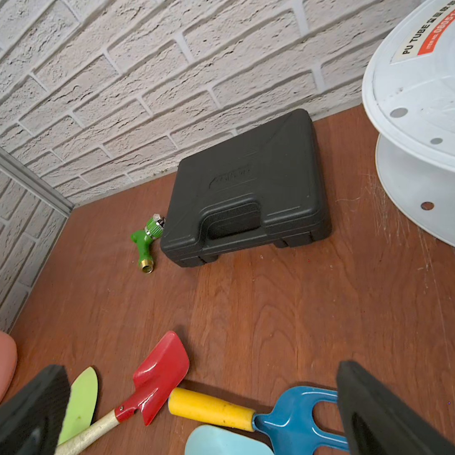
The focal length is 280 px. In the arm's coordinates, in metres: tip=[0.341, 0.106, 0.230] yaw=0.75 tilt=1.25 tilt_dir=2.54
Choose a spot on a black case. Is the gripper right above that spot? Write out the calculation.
Black case: pixel (248, 193)
Where the gripper would land: (354, 446)
Error right in the picture ≈ -0.038 m
Error up in the picture ≈ 0.244 m
Picture right, in the arm's axes = (cos(yaw), sin(yaw)) = (cos(0.75), sin(0.75)) = (0.732, 0.682)
Picture up, in the arm's axes = (-sin(yaw), cos(yaw)) = (-0.682, 0.732)
Move = error right × picture right + error up × picture up = -0.038 × (0.732, 0.682) + 0.244 × (-0.682, 0.732) = (-0.194, 0.153) m
Target = tip + move = (0.341, 0.106) + (-0.194, 0.153) = (0.147, 0.259) m
Distance to move = √((-0.194)² + 0.153²) = 0.247 m
Lined up (within 0.02 m)? 0.247 ≥ 0.02, so no
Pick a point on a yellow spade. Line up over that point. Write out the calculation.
Yellow spade: pixel (81, 405)
Where the gripper would land: (354, 446)
Error right in the picture ≈ -0.376 m
Error up in the picture ≈ 0.059 m
Picture right, in the arm's axes = (cos(yaw), sin(yaw)) = (cos(0.75), sin(0.75)) = (0.732, 0.682)
Picture up, in the arm's axes = (-sin(yaw), cos(yaw)) = (-0.682, 0.732)
Move = error right × picture right + error up × picture up = -0.376 × (0.732, 0.682) + 0.059 × (-0.682, 0.732) = (-0.315, -0.213) m
Target = tip + move = (0.341, 0.106) + (-0.315, -0.213) = (0.026, -0.107) m
Distance to move = √((-0.315)² + (-0.213)²) = 0.380 m
Lined up already (within 0.02 m)? 0.380 ≥ 0.02, so no
